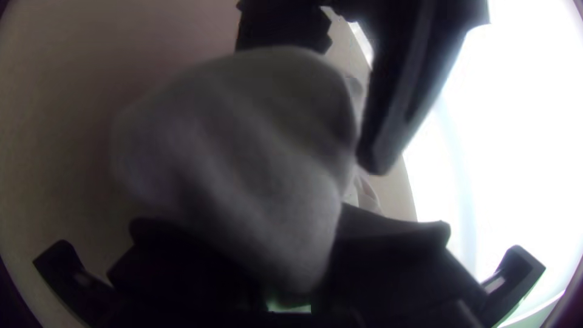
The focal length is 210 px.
estimated depth of point <450, 203> ... 482 millimetres
depth of point <409, 178> ... 475 millimetres
point <452, 153> range from camera ... 489 millimetres
depth reading for point <451, 166> ... 491 millimetres
